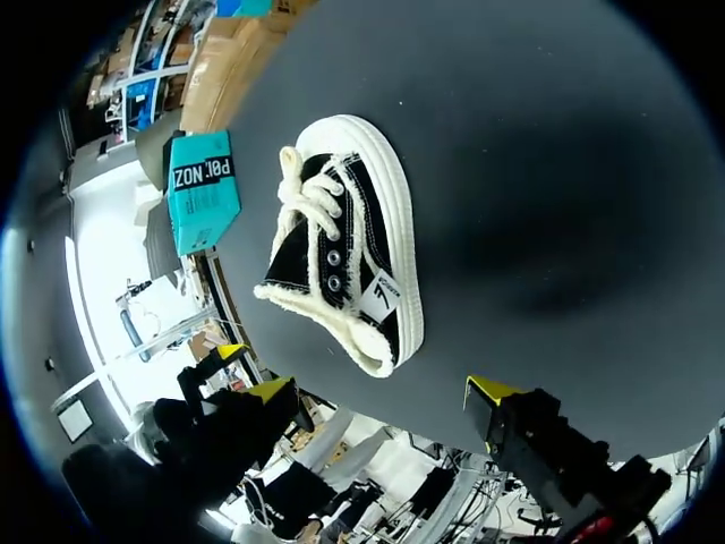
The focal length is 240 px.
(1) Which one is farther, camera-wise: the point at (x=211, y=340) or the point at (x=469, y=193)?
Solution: point at (x=211, y=340)
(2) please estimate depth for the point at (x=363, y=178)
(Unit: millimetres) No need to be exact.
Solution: 172
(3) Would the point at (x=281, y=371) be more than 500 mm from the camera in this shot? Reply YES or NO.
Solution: YES
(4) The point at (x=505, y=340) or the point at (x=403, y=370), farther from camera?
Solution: point at (x=403, y=370)
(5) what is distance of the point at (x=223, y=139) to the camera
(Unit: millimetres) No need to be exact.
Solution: 385
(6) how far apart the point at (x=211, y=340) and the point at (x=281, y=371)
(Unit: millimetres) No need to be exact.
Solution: 1123
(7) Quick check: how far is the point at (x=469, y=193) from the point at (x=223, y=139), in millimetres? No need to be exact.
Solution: 554
